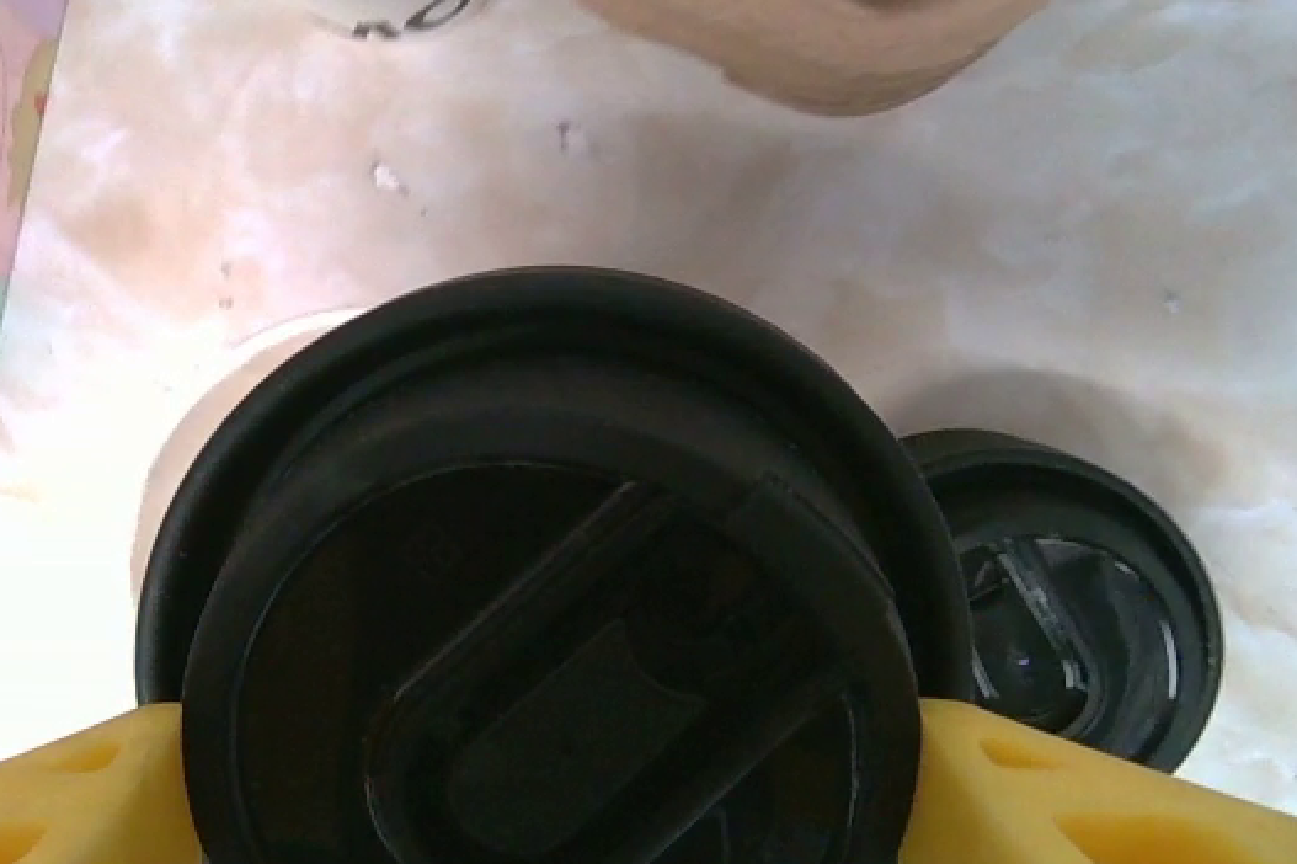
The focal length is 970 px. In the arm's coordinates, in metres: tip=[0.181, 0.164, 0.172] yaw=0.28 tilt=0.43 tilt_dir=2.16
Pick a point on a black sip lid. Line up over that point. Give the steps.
Black sip lid: pixel (545, 631)
Where the gripper would land: (550, 760)
Offset right in the image ≈ 0.000 m
Offset up in the image ≈ 0.014 m
Image right, in the arm's axes = (cos(yaw), sin(yaw)) = (cos(0.28), sin(0.28)) = (0.961, 0.276)
Image up, in the arm's axes = (-sin(yaw), cos(yaw)) = (-0.276, 0.961)
Move = offset right × image right + offset up × image up = 0.000 × (0.961, 0.276) + 0.014 × (-0.276, 0.961) = (-0.004, 0.013) m
Target = tip + move = (0.181, 0.164) + (-0.004, 0.013) = (0.177, 0.177) m
Length of the move = √((-0.004)² + 0.013²) = 0.014 m
Lined up before the move (within 0.02 m)? 0.014 < 0.02, so yes
